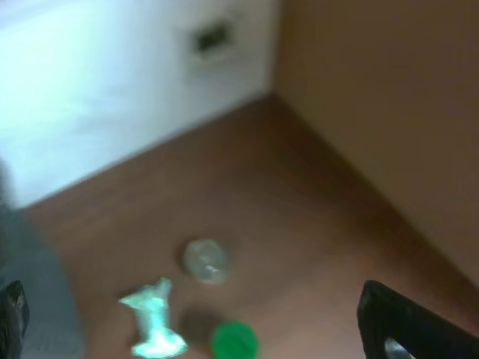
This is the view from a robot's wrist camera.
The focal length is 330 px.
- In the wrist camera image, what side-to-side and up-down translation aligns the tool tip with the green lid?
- Right: 5.4 centimeters, then down: 32.9 centimeters.
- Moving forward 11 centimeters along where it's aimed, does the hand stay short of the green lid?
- Yes.
